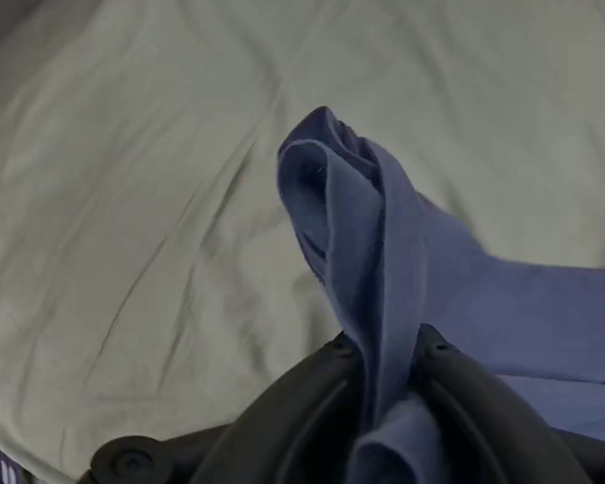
[INFO] camera range to the spot at (468, 287): 0.229 m
[INFO] camera range to the spot at (125, 255): 0.255 m
[INFO] camera range to the spot at (208, 166): 0.284 m
[INFO] camera range to the spot at (459, 304): 0.224 m
[INFO] camera range to the spot at (558, 283): 0.227 m
[INFO] camera range to the spot at (528, 57): 0.347 m
[INFO] the spot at (579, 191) distance from viewpoint: 0.262 m
